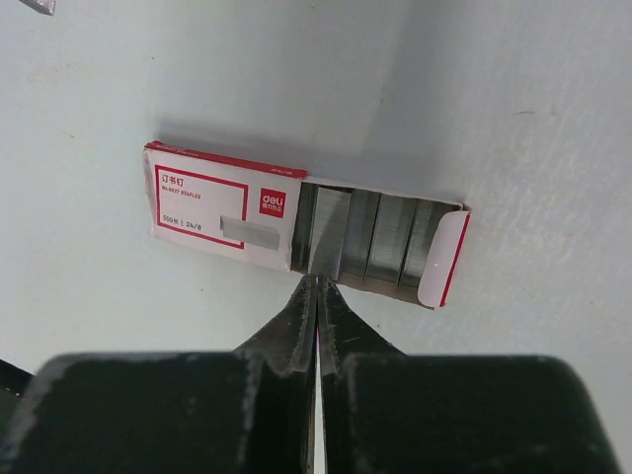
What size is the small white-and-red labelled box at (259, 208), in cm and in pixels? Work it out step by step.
Actual size ≈ 12.3 cm
Edges: (146, 181), (457, 258)
Apparent size = √((457 - 146)² + (258 - 181)²) = 320 px
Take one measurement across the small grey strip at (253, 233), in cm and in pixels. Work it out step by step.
Actual size ≈ 2.5 cm
Edges: (220, 225), (279, 240)
Apparent size = √((279 - 220)² + (240 - 225)²) = 61 px
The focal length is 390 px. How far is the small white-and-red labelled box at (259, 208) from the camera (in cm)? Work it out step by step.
Depth = focal length · actual size / apparent size = 390 · 12.3 / 320 = 15.0 cm
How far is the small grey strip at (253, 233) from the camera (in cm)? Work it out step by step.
Depth = focal length · actual size / apparent size = 390 · 2.5 / 61 = 16.0 cm
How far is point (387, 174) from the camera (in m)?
0.136
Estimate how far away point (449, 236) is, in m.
0.126
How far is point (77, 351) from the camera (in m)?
0.224
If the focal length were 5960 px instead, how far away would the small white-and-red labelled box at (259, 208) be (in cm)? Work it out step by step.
Depth = focal length · actual size / apparent size = 5960 · 12.3 / 320 = 229.1 cm
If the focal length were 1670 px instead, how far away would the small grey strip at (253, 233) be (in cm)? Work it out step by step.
Depth = focal length · actual size / apparent size = 1670 · 2.5 / 61 = 68.4 cm
